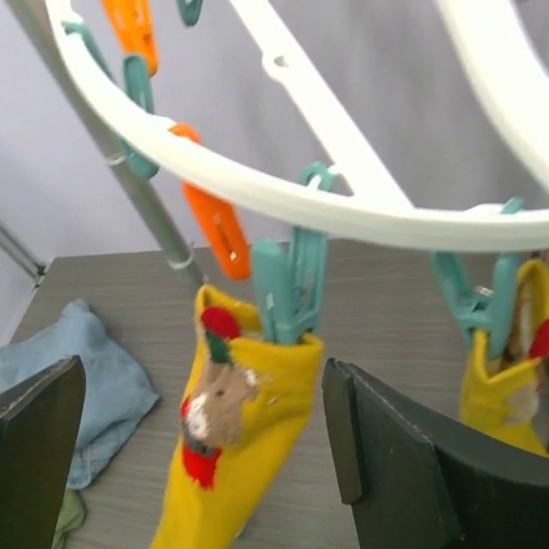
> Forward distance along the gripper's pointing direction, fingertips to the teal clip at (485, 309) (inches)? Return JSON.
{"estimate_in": 1.6}
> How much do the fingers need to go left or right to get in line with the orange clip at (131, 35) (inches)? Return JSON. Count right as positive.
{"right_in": -1.7}
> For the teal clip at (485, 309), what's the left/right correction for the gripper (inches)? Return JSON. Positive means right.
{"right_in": 4.1}
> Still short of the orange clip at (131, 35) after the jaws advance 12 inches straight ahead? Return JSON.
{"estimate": false}
